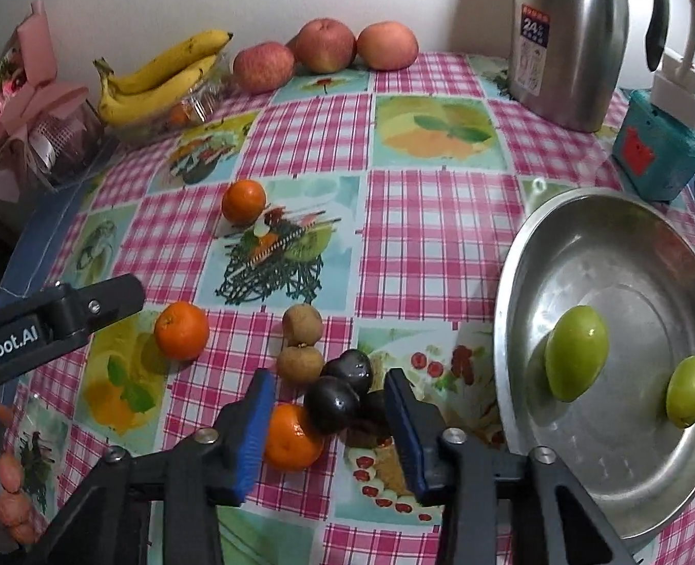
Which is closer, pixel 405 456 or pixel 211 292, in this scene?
pixel 405 456

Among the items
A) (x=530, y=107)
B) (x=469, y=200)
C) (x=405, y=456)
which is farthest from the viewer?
(x=530, y=107)

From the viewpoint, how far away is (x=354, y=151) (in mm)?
256

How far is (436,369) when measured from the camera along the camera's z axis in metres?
0.17

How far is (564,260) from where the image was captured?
7.12 inches

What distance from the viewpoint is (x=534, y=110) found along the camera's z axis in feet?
0.84

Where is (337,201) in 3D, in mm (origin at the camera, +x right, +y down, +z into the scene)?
(-7, -63, 237)

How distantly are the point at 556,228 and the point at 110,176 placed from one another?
51.2 centimetres

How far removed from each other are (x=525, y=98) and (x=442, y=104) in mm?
98

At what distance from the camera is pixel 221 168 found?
282 mm

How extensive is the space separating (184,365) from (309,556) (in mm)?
154

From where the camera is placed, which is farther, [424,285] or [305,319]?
[424,285]

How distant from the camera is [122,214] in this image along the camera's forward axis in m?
0.29

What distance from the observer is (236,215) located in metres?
0.23

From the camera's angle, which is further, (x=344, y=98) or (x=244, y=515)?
(x=344, y=98)

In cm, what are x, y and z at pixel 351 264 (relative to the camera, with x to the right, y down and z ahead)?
(0.3, -1.2, 21.0)

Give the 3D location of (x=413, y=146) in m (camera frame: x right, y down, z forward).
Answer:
(0.058, -0.117, 0.249)

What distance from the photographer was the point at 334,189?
24.3 cm

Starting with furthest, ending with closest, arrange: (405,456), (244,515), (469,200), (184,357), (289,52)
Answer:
(289,52), (469,200), (184,357), (244,515), (405,456)

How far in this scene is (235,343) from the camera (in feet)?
0.65

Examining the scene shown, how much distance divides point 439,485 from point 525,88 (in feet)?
1.17

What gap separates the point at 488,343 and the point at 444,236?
7.8 cm

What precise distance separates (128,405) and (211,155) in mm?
256
